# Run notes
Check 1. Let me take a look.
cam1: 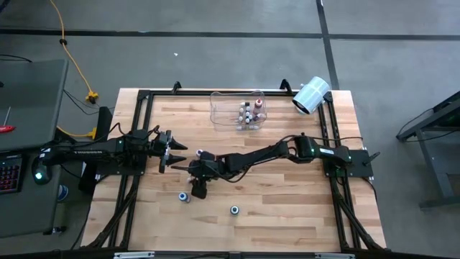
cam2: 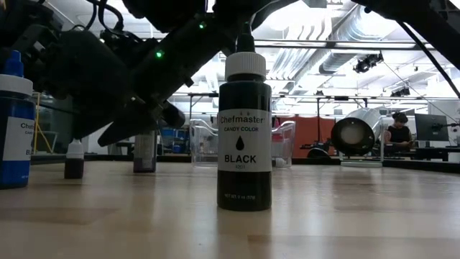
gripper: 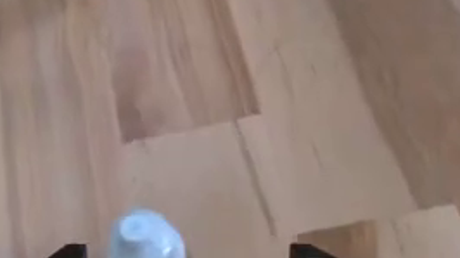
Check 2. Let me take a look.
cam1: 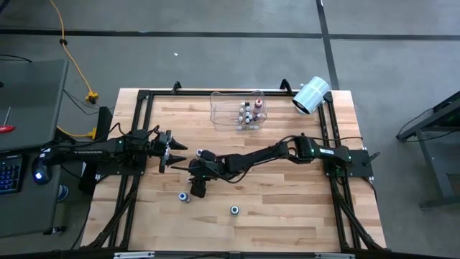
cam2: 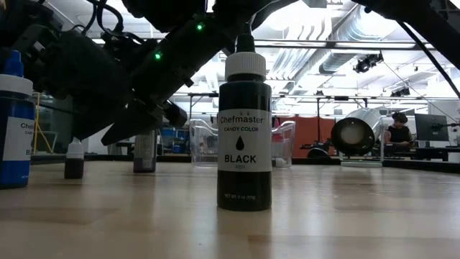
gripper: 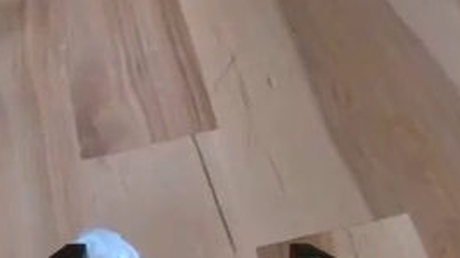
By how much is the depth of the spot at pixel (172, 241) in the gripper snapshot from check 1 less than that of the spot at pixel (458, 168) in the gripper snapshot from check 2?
5.4 cm
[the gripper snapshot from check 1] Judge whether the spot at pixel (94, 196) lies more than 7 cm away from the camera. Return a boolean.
True
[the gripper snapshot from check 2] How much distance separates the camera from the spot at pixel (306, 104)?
18.2 cm
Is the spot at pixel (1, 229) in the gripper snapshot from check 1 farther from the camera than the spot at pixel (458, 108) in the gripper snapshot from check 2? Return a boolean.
False
